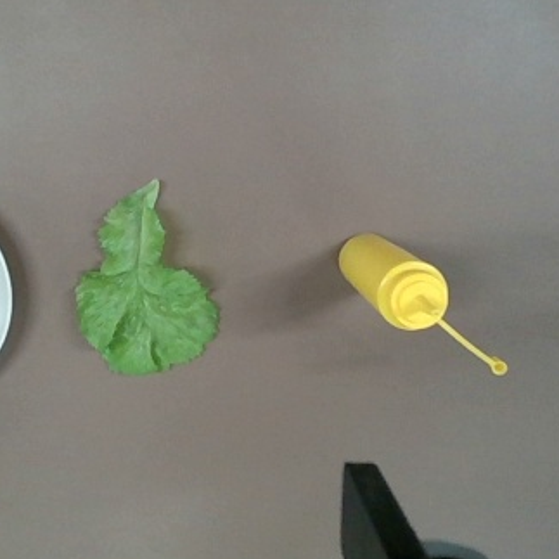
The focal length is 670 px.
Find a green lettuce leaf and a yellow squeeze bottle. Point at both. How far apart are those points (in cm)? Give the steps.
Green lettuce leaf: at (147, 314), depth ≈ 58.0 cm
Yellow squeeze bottle: at (402, 284), depth ≈ 43.8 cm
Difference in the image plane ≈ 18.0 cm
Depth difference = 58.0 - 43.8 = 14.2 cm
Straight-line distance = sqrt(difference in the image plane^2 + depth difference^2) = sqrt(18.0^2 + 14.2^2) = 22.9 cm
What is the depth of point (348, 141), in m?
0.567
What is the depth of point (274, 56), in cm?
55.6
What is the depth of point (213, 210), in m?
0.578
